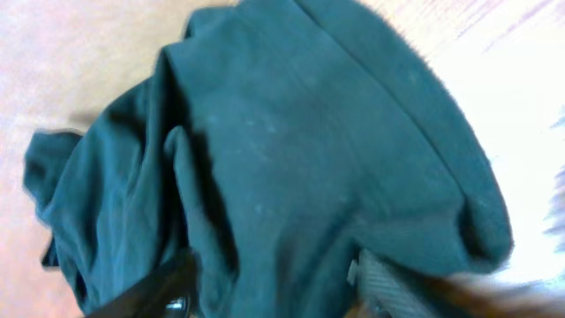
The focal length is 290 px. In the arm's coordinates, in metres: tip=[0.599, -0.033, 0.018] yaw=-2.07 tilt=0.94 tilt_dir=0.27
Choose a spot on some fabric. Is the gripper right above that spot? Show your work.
Fabric: pixel (322, 190)
Where the gripper would land: (332, 253)
Gap right in the image ≈ -0.002 m
Gap up in the image ≈ 0.026 m
Image right, in the arm's axes = (cos(yaw), sin(yaw)) = (cos(-2.07), sin(-2.07)) = (-0.479, -0.878)
Image up, in the arm's axes = (-sin(yaw), cos(yaw)) = (0.878, -0.479)
Move = gap right × image right + gap up × image up = -0.002 × (-0.479, -0.878) + 0.026 × (0.878, -0.479) = (0.024, -0.011) m
Goal = tip + move = (0.599, -0.033) + (0.024, -0.011) = (0.623, -0.044) m
Length of the move = √(0.024² + (-0.011)²) = 0.026 m
Lined up (within 0.02 m)? 0.026 ≥ 0.02, so no
